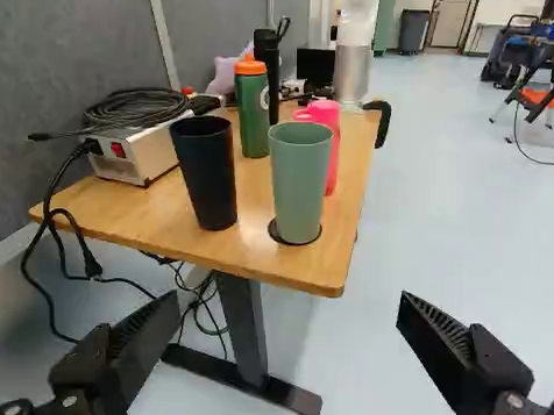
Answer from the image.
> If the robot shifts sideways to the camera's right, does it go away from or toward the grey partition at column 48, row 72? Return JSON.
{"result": "away from"}
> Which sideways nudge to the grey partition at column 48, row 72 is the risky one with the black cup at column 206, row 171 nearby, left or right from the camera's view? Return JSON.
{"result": "right"}
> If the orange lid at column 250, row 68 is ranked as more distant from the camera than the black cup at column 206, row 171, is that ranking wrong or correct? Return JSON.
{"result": "correct"}
